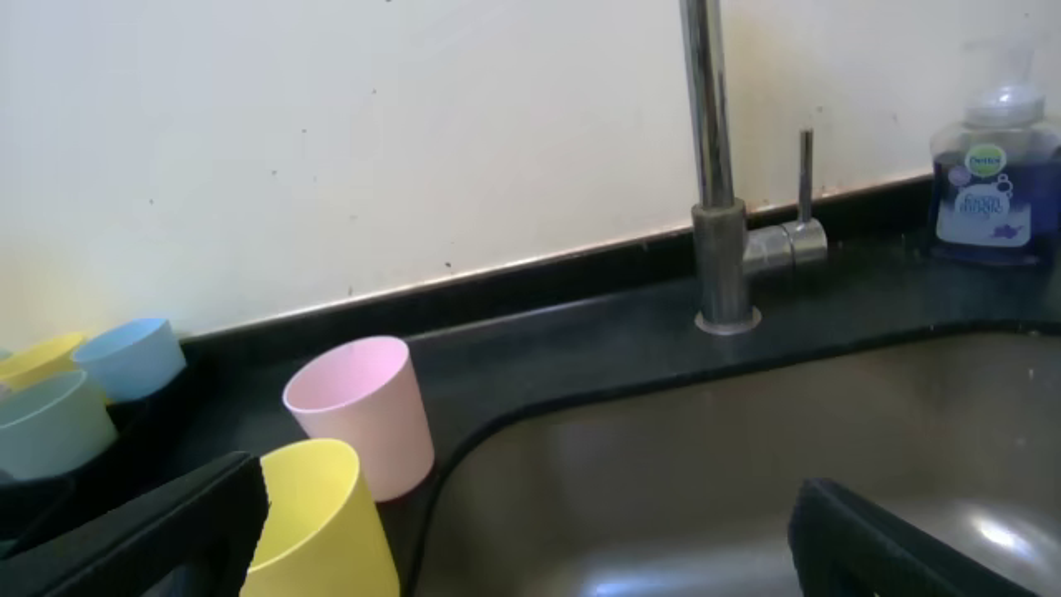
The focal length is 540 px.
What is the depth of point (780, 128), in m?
0.477
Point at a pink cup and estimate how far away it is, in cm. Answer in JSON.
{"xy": [358, 407], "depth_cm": 31.3}
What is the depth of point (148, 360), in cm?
47.7
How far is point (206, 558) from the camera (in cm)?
8.0
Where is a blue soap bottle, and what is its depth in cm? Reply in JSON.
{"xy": [995, 183], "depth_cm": 42.2}
